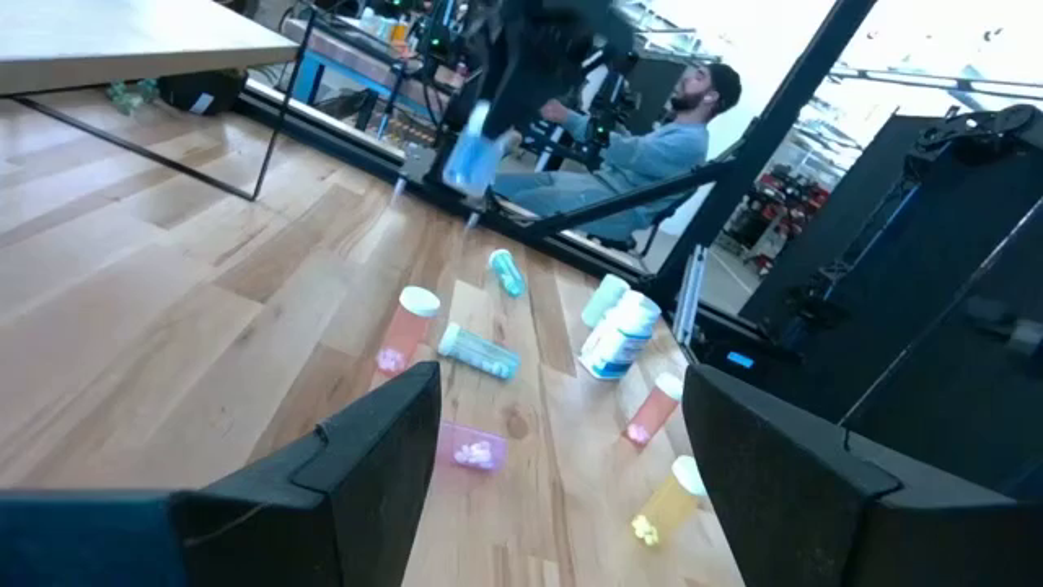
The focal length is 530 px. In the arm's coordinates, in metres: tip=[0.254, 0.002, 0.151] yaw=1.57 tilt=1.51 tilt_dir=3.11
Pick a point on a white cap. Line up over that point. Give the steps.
White cap: pixel (418, 300)
Spot straight below the gripper: below the image
Gap right in the image ~ -0.038 m
Gap up in the image ~ 0.227 m
Image right, in the arm's axes = (cos(yaw), sin(yaw)) = (cos(1.57), sin(1.57)) = (0.001, 1.000)
Image up, in the arm's axes = (-sin(yaw), cos(yaw)) = (-1.000, 0.001)
Move = gap right * image right + gap up * image up = -0.038 * (0.001, 1.000) + 0.227 * (-1.000, 0.001) = (-0.227, -0.038) m
Goal = tip + move = (0.254, 0.002) + (-0.227, -0.038) = (0.027, -0.036) m
Distance to move = sqrt((-0.227)**2 + (-0.038)**2) = 0.230 m
Lined up already (within 0.02 m)? 0.230 >= 0.02, so no
